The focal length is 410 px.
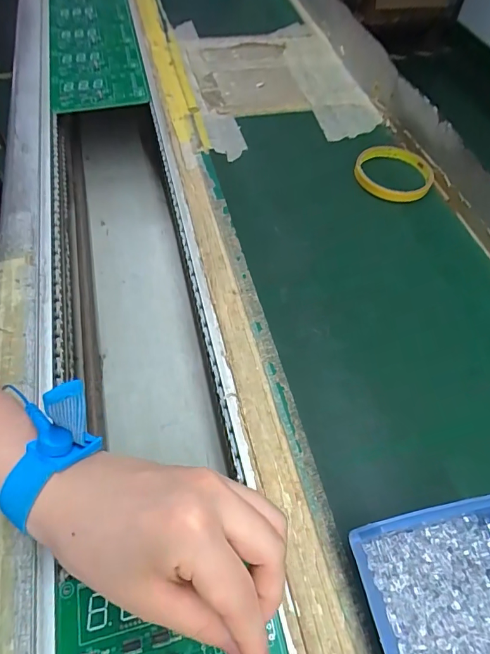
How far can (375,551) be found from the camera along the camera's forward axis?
24.0cm

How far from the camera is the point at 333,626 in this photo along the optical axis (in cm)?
23.5

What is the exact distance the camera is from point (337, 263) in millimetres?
388

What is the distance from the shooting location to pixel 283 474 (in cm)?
28.1

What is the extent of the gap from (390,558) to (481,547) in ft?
0.180

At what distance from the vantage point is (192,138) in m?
0.483

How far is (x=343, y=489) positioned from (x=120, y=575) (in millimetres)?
154

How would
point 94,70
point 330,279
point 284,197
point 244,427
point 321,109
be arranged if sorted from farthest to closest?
1. point 94,70
2. point 321,109
3. point 284,197
4. point 330,279
5. point 244,427

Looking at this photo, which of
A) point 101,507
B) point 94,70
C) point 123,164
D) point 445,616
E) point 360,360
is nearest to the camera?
point 101,507

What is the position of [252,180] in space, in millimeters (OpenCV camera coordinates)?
(9, -159, 447)

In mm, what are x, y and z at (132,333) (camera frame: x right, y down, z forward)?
(-129, 7, 475)

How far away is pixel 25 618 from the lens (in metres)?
0.234

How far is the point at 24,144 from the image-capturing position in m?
0.473

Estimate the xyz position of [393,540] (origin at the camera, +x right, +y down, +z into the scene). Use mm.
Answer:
(88, 126, 244)

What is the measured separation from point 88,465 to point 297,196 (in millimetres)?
330

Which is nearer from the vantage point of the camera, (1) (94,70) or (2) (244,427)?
(2) (244,427)

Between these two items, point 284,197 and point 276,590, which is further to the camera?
point 284,197

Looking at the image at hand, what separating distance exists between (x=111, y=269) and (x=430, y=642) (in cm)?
48.2

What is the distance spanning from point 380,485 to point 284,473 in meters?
0.066

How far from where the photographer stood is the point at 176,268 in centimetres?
53.2

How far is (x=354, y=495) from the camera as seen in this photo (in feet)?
0.904

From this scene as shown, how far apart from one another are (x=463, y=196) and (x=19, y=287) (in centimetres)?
43.3

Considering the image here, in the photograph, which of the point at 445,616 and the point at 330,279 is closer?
the point at 445,616
